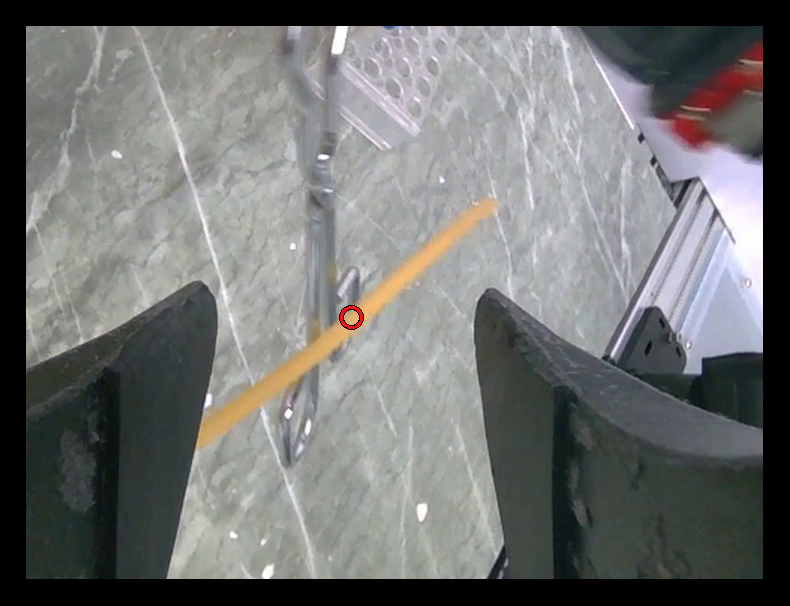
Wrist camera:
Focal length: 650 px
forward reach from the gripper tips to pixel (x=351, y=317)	4.8 inches
